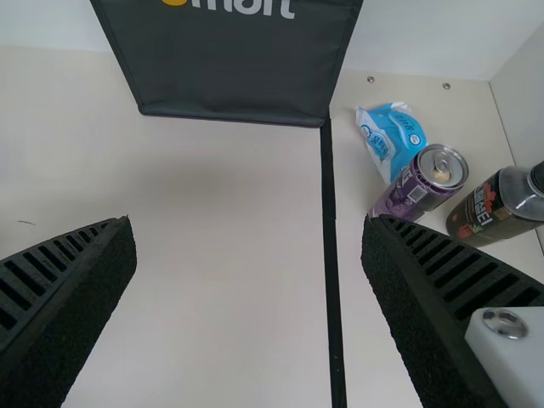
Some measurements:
[INFO] lens-to-surface at (262, 223) distance (mm): 462
[INFO] Euclidean the surface at (165, 175)–the surface at (240, 395) (mm): 303
[INFO] the surface at (371, 17) → the surface at (173, 303) length (mm): 501
[INFO] distance from camera to the surface at (521, 27) (mm): 512
